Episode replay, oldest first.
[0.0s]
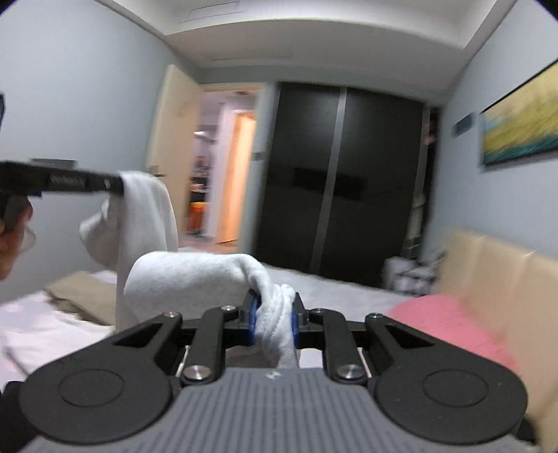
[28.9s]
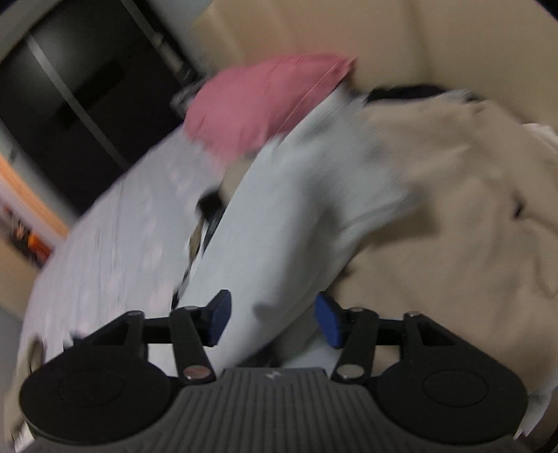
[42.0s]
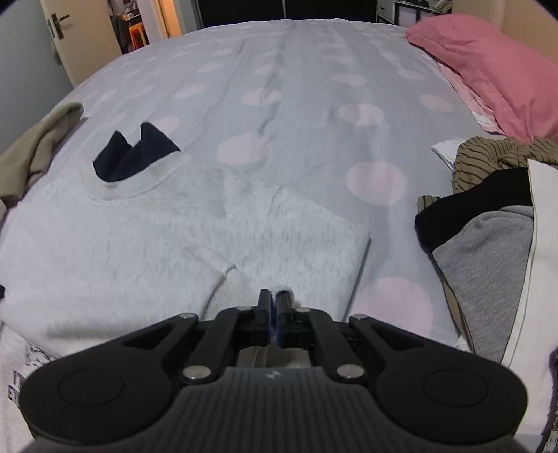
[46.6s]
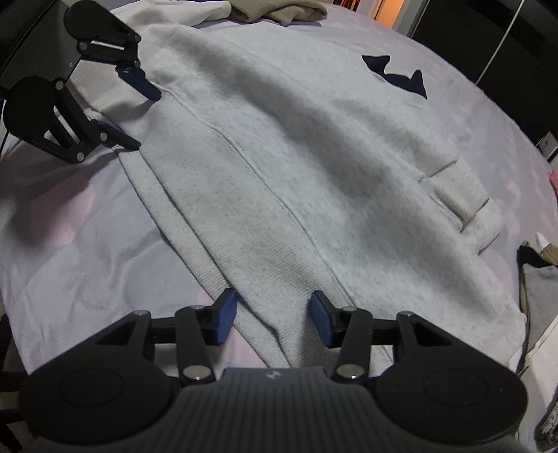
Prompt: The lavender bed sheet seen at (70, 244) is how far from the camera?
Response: 0.13m

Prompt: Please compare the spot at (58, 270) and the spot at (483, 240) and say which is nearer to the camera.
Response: The spot at (58, 270)

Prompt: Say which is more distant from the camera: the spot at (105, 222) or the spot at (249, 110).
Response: The spot at (249, 110)

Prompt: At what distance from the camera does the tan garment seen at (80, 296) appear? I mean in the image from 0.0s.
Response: 0.76m

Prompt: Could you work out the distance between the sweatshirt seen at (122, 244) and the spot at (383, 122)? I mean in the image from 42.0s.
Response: 0.37m

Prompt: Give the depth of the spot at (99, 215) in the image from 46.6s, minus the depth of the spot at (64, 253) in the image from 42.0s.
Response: -0.06m

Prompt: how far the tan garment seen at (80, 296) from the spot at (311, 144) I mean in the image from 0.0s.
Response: 2.25m

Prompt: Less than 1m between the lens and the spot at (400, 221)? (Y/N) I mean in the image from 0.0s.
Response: N

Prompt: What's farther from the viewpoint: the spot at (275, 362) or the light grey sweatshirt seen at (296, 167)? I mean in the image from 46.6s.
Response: The light grey sweatshirt seen at (296, 167)

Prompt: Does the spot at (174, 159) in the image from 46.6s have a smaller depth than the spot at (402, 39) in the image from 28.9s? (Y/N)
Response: Y

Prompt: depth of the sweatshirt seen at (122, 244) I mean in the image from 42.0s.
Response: 0.20m

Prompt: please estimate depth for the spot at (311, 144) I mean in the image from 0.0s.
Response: 2.39m

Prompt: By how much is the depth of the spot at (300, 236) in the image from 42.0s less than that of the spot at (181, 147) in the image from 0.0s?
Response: 2.26m

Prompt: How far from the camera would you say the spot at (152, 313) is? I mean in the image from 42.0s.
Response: 0.16m

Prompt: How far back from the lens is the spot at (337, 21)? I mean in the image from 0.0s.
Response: 1.41m

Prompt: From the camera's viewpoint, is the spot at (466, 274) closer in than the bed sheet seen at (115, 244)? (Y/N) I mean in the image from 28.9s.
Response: Y

